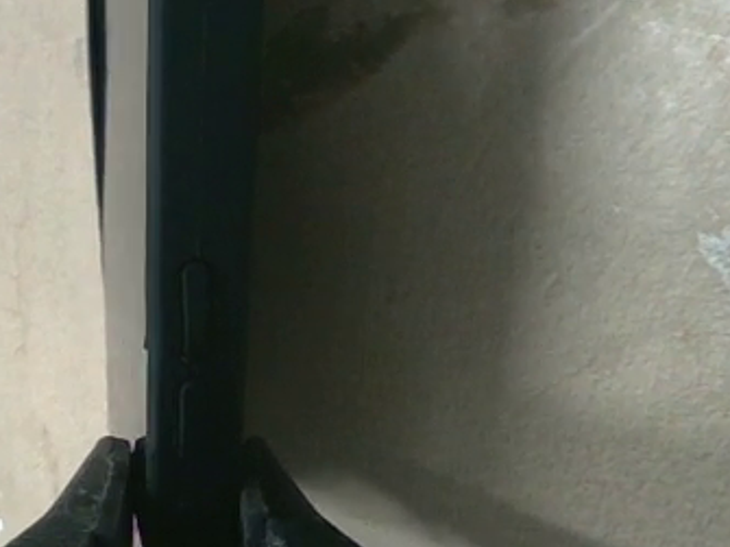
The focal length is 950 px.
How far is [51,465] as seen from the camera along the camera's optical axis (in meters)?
0.234

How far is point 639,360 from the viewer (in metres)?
0.116

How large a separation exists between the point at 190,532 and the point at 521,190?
59 millimetres

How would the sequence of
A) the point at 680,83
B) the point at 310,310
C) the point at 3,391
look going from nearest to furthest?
the point at 680,83 → the point at 310,310 → the point at 3,391

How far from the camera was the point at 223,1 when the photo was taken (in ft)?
0.326

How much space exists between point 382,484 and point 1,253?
12.7 cm

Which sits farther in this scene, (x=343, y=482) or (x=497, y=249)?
(x=343, y=482)

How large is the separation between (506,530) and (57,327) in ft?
0.407

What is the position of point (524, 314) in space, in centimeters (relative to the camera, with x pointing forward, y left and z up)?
(12.6, -2.0, -0.5)

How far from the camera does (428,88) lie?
129 mm

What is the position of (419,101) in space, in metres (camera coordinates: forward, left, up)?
(0.130, -0.006, 0.022)

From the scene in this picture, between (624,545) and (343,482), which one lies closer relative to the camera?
(624,545)

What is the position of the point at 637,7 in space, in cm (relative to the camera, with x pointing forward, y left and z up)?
(10.9, -2.8, 2.8)

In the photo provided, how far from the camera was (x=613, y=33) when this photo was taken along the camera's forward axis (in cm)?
11.1

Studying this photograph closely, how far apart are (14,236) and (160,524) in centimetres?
12.7

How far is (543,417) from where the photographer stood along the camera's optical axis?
0.127 m

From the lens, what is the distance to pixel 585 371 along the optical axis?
0.121 meters

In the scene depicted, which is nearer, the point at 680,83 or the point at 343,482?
the point at 680,83

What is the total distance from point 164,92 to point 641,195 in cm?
5.4

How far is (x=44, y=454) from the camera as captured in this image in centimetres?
23.6

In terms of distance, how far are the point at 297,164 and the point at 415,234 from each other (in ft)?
0.079

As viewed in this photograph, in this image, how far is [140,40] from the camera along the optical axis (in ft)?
0.337

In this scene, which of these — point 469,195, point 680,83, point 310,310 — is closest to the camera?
point 680,83
